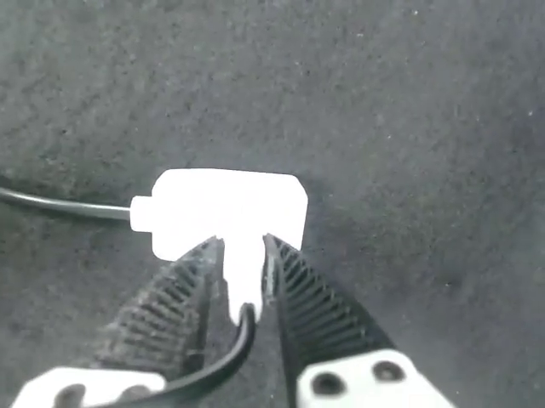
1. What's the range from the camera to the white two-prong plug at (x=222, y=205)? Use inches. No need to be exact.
5 inches
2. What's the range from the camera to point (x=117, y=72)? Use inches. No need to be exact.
4 inches
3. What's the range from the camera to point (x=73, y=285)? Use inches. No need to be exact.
6 inches
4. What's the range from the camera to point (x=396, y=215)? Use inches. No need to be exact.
5 inches
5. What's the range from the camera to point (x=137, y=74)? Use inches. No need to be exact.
5 inches
